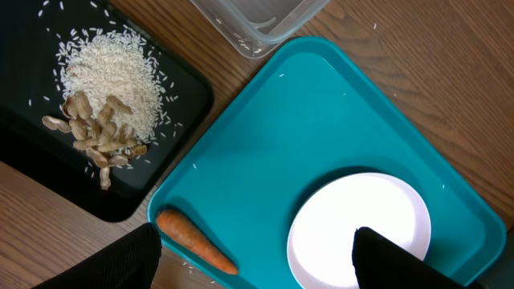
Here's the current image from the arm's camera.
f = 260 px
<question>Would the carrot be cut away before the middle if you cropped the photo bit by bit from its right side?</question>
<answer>No</answer>
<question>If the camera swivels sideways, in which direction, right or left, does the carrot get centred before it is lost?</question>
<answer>Left</answer>
